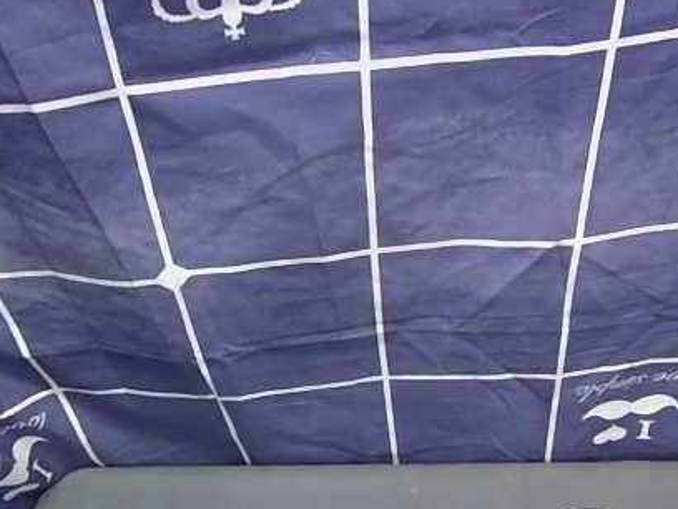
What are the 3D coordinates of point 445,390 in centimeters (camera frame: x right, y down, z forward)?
(9.7, 13.7, 67.6)

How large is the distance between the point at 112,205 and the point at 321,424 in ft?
1.012

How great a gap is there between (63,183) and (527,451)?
19.24 inches

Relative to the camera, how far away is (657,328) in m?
0.616

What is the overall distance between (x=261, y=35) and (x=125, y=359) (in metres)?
0.336

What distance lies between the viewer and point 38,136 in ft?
1.655

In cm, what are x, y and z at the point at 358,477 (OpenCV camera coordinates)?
(1.9, 24.7, 73.8)

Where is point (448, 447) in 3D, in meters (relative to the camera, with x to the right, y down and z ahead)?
(0.108, 0.212, 0.728)

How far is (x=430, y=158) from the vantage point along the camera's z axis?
533mm

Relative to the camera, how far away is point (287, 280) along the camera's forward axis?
59.6cm

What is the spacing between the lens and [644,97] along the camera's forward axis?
1.622 feet

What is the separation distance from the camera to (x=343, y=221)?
55.9 centimetres

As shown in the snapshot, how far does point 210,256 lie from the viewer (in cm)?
57.7

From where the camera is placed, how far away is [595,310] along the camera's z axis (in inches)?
23.48

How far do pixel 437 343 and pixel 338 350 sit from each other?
0.278 ft

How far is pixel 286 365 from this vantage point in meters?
0.658
